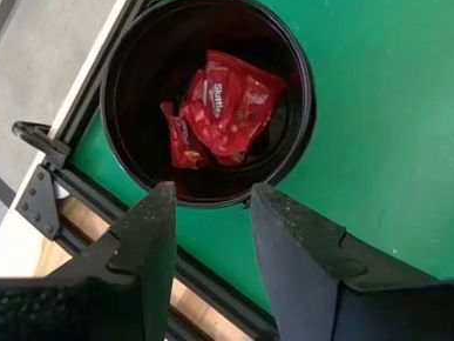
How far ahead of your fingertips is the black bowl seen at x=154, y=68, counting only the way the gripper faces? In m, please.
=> 0.221
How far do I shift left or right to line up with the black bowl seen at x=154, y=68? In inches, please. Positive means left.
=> 1.3
